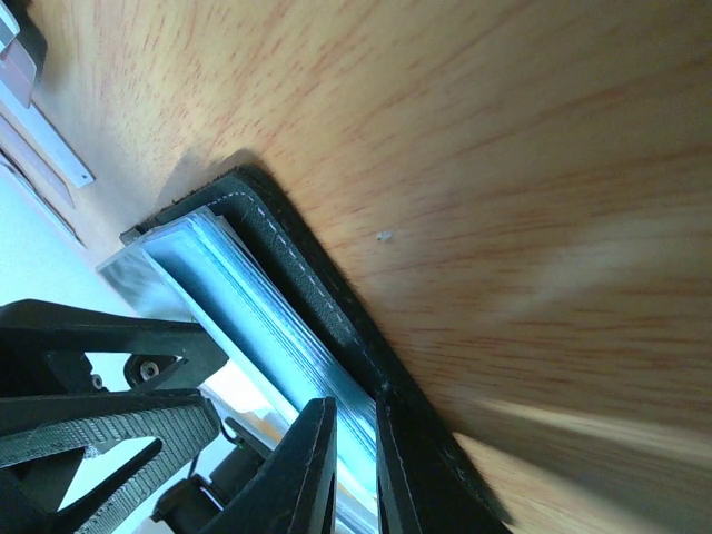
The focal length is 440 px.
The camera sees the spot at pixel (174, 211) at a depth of 115 mm.
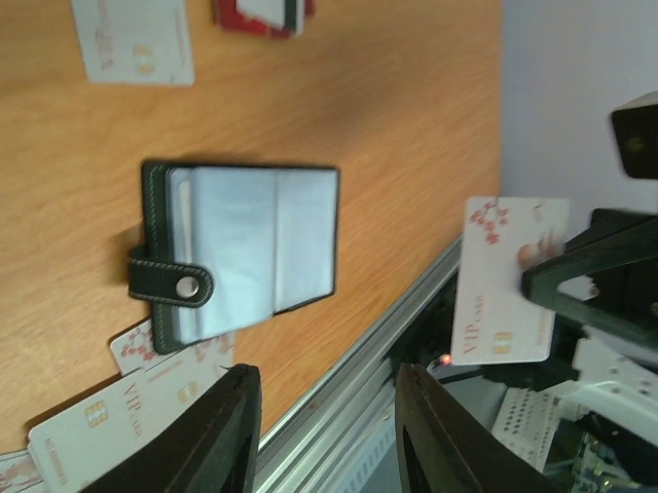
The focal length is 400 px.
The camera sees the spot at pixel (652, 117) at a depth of 198 mm.
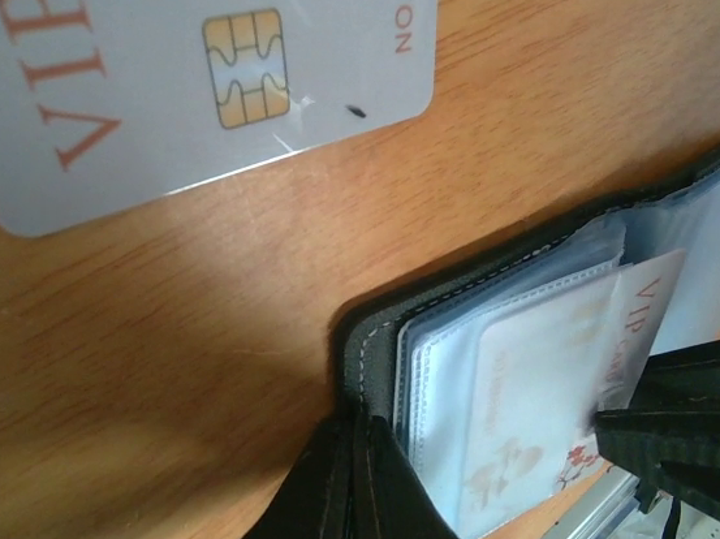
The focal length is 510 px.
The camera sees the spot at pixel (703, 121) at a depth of 130 mm.
